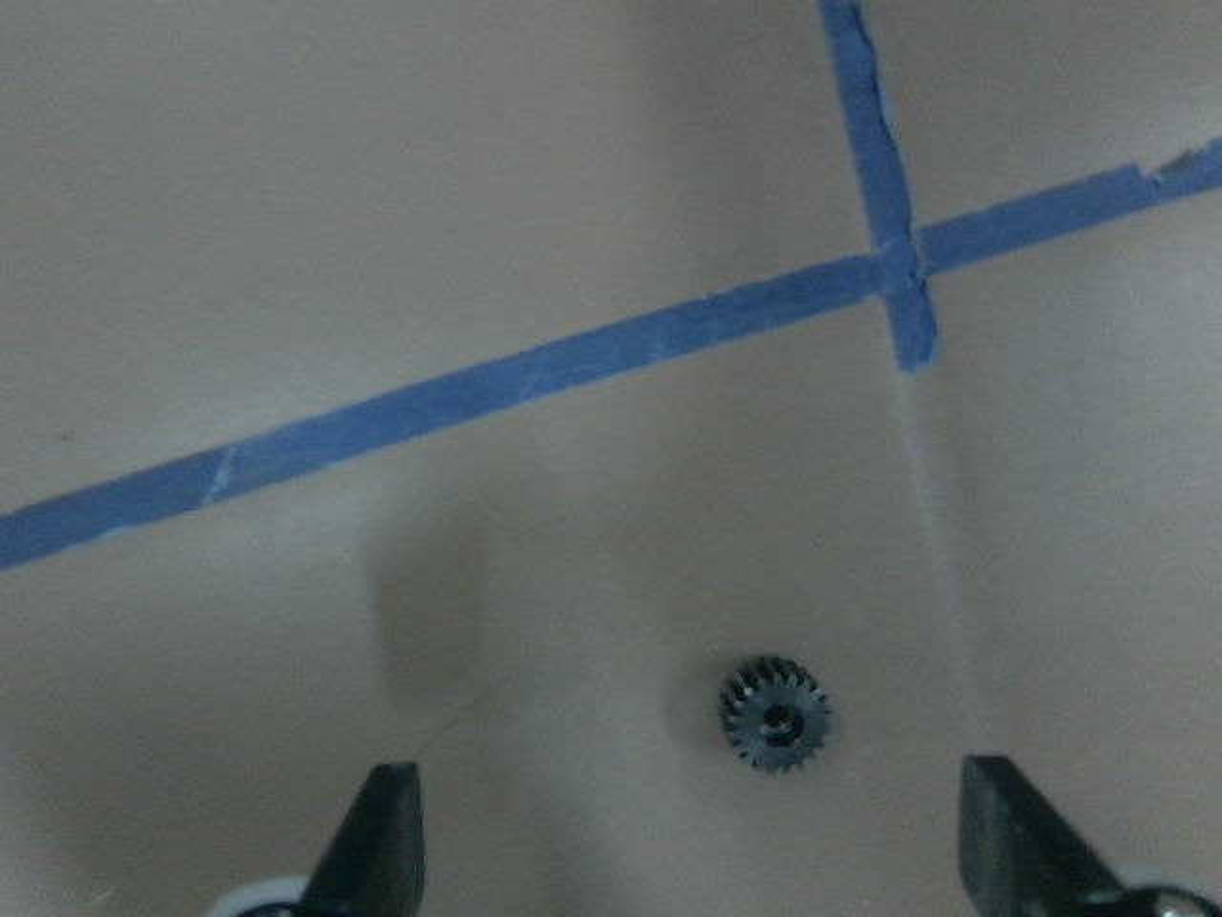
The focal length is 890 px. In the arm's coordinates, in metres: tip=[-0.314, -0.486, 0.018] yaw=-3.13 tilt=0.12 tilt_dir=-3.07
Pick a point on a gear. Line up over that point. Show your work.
Gear: pixel (774, 705)
Going straight down, the gripper lands at: (659, 719)
Gap right in the image ≈ 0.022 m
Gap up in the image ≈ 0.005 m
Image right, in the arm's axes = (cos(yaw), sin(yaw)) = (cos(-3.13), sin(-3.13)) = (-1.000, -0.012)
Image up, in the arm's axes = (-sin(yaw), cos(yaw)) = (0.012, -1.000)
Move = gap right * image right + gap up * image up = 0.022 * (-1.000, -0.012) + 0.005 * (0.012, -1.000) = (-0.022, -0.005) m
Goal = tip + move = (-0.314, -0.486) + (-0.022, -0.005) = (-0.336, -0.491) m
Distance to move = sqrt((-0.022)^2 + (-0.005)^2) = 0.023 m
Lined up already (within 0.02 m)? 0.023 >= 0.02, so no
